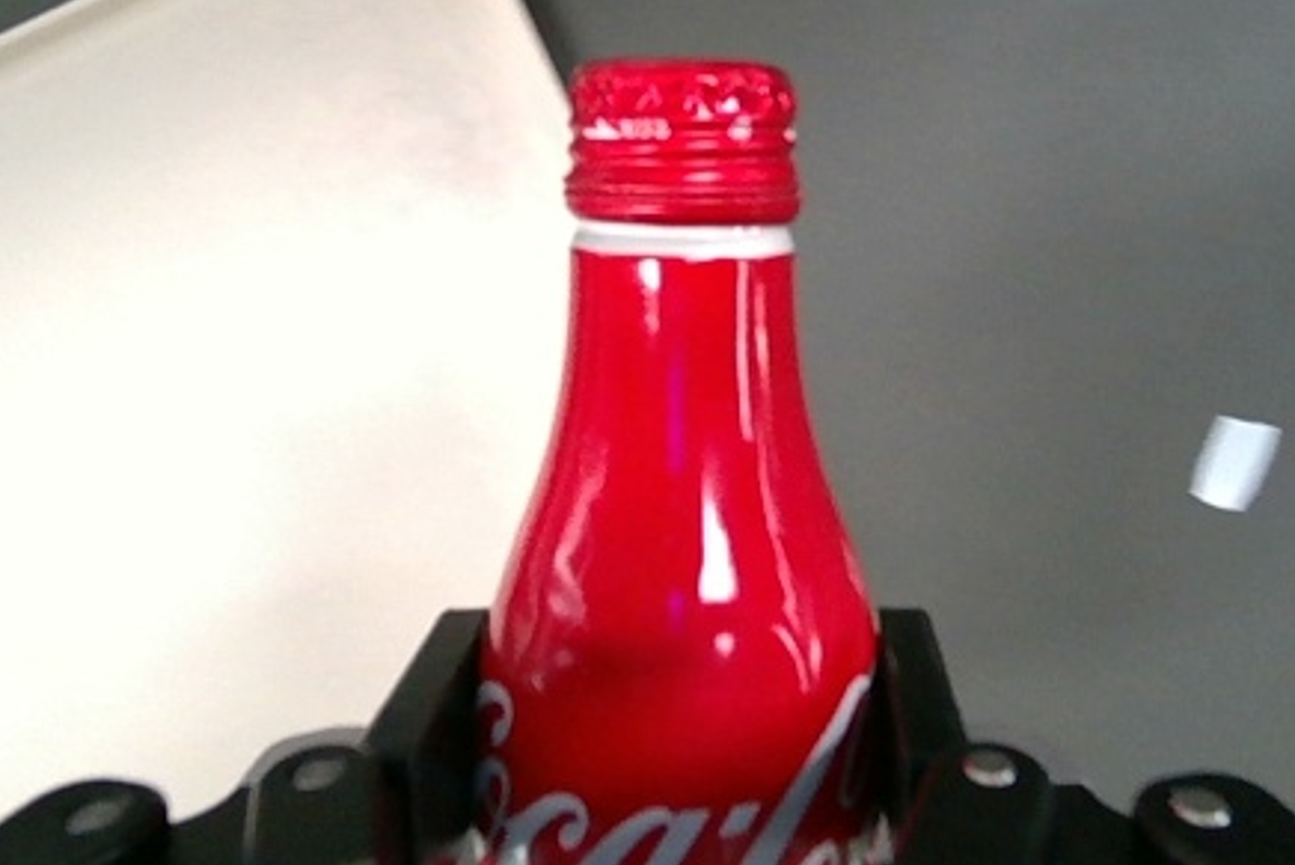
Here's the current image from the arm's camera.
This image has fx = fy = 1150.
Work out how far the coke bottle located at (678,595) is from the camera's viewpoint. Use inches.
4.9in
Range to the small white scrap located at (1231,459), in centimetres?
36.3cm
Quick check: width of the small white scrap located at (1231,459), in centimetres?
2.4cm
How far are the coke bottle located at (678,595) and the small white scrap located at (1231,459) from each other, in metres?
0.290m
